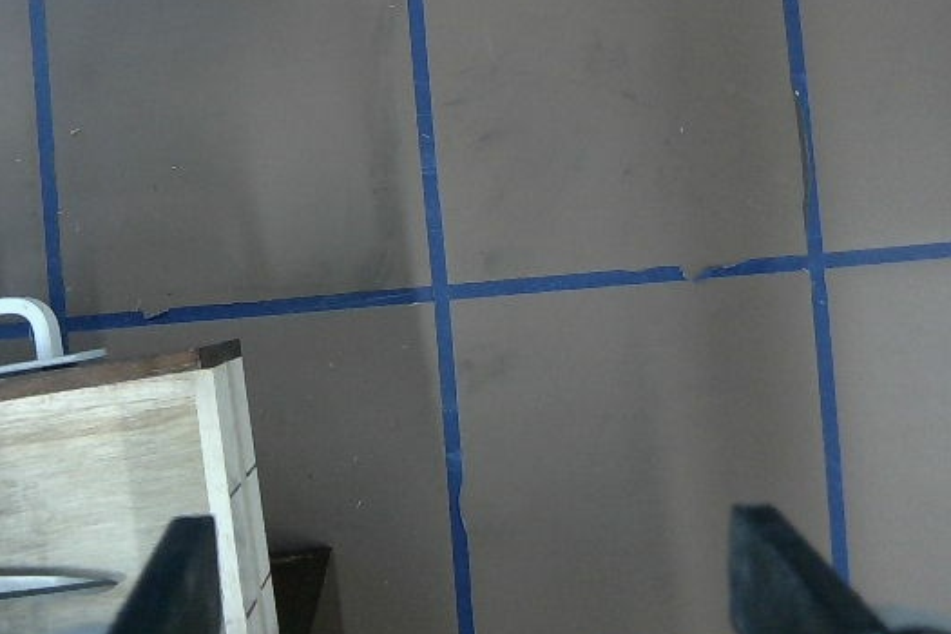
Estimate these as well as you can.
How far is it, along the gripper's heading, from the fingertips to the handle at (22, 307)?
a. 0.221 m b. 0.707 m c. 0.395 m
a

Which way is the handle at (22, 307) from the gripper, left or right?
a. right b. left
b

